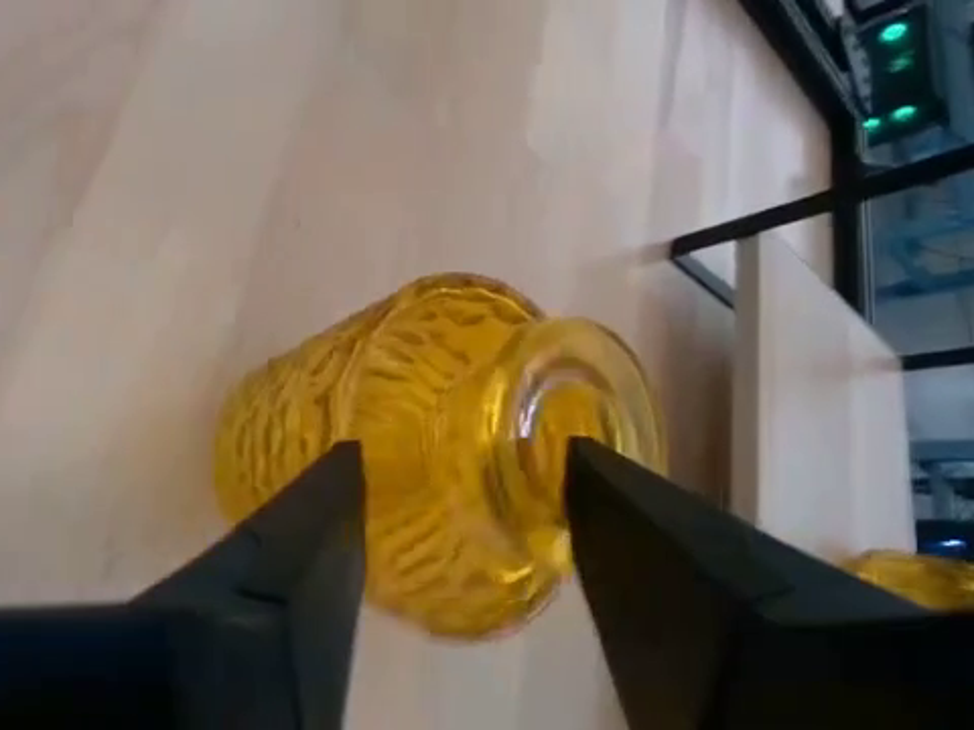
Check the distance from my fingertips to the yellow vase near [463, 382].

About 0.016 metres

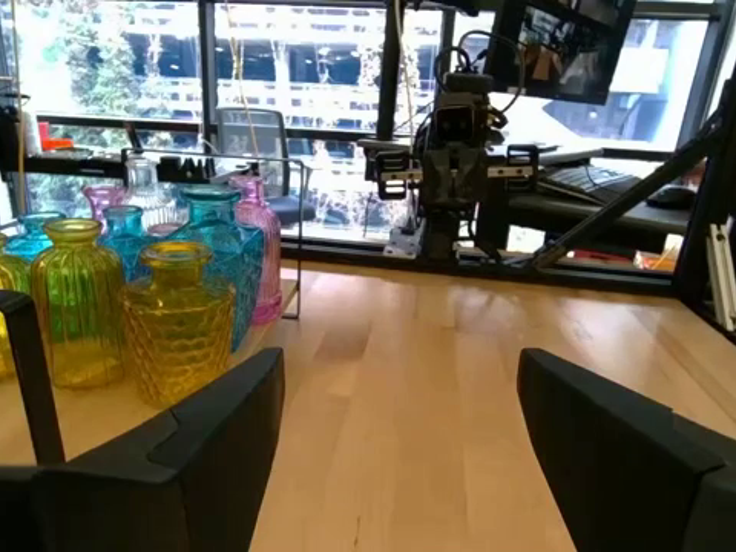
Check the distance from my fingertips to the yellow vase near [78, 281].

About 0.284 metres

